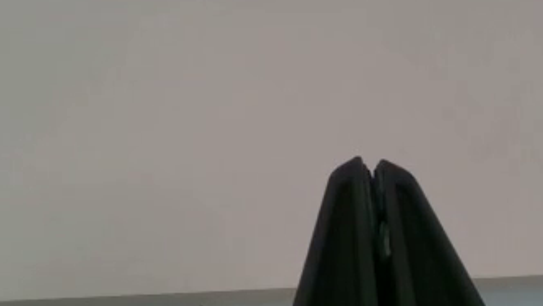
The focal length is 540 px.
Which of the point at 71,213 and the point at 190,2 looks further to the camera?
the point at 190,2

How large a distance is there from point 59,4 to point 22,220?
284mm

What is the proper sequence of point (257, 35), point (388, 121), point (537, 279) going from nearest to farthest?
point (537, 279) → point (388, 121) → point (257, 35)

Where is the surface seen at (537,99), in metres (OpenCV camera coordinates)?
(0.221, -0.045, 0.427)

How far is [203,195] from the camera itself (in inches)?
15.21

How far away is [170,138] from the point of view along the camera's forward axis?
43.0 cm

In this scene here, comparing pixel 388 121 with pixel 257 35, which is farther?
pixel 257 35

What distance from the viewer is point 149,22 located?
1.800ft

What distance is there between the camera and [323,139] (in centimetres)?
41.4

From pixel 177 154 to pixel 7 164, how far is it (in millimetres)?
126

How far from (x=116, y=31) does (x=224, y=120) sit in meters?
0.173

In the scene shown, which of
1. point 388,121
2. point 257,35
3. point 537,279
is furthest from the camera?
point 257,35

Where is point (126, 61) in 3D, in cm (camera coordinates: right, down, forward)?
(-12.8, -8.1, 50.5)

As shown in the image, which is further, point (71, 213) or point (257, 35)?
point (257, 35)

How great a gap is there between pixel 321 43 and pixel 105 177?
0.749 ft

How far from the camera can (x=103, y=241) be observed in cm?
36.6

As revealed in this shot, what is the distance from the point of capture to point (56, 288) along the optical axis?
13.46 inches

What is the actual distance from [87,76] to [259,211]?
221 mm

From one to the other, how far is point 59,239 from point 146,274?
68mm

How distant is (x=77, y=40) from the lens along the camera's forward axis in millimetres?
535

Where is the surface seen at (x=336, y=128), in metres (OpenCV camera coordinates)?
(0.051, -0.019, 0.422)

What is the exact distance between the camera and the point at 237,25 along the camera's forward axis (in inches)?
21.04

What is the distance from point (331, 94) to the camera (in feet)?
1.484
